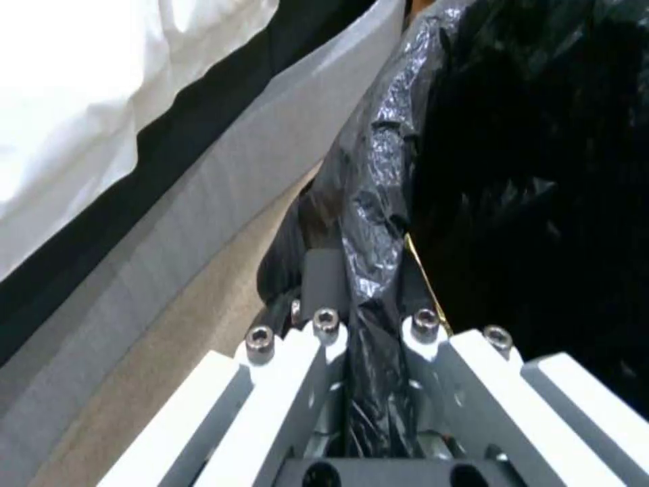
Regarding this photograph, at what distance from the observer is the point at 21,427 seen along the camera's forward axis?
1.297 feet

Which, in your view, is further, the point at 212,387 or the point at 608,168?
the point at 608,168

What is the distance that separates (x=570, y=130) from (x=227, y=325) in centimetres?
50.4

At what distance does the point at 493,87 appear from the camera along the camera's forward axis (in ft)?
0.601

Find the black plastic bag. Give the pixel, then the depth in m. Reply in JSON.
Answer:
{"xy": [378, 202], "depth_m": 0.114}

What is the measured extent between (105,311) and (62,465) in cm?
16.2

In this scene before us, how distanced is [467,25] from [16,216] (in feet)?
1.081

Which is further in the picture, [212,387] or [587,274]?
[587,274]

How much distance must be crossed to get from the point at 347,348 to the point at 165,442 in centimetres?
5.1

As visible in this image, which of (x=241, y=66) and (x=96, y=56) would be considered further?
(x=241, y=66)

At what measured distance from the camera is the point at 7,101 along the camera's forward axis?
0.222m

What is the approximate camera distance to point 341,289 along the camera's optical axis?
107 mm

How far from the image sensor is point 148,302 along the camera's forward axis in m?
0.528

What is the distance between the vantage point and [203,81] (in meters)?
0.455

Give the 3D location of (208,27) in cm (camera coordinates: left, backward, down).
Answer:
(13.8, -38.7, -19.0)

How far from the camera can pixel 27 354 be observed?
0.377 metres

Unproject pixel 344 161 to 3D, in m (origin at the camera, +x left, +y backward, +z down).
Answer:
(-0.008, -0.140, -0.025)

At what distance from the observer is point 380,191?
0.116m
